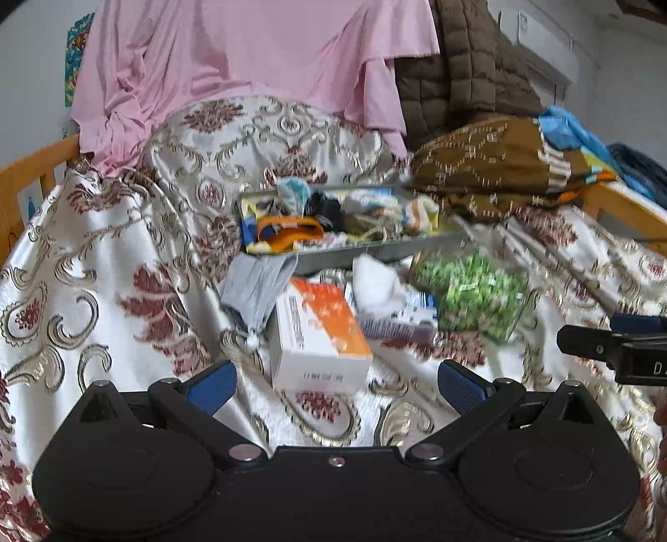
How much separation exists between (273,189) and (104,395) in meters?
0.620

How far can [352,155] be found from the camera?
2.363 ft

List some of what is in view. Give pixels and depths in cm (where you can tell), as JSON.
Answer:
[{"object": "pink sheet", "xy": [250, 62], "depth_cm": 81.4}, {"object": "orange-and-white box", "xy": [319, 334], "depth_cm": 25.7}, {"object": "grey metal tray", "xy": [375, 252]}, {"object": "grey cloth", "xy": [261, 283], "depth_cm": 29.9}, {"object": "orange band", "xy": [292, 235]}]

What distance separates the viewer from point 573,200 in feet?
1.728

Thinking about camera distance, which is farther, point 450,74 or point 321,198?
point 450,74

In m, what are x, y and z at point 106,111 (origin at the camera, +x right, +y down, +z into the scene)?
(-0.755, -0.574, 0.682)

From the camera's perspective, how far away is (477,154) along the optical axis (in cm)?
60.7

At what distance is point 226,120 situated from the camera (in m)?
0.630

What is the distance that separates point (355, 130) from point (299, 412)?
0.745m

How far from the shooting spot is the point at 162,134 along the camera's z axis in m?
0.612

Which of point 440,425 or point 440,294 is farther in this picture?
point 440,294

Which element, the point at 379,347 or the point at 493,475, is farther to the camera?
the point at 379,347

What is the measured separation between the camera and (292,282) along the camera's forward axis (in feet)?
1.077

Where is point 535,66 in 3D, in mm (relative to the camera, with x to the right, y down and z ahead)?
(1233, -1385, 1273)

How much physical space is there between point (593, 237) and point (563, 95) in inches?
85.58

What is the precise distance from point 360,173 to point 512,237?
0.389m

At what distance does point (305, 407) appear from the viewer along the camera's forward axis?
22.6 centimetres

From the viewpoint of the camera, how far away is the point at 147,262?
277 millimetres
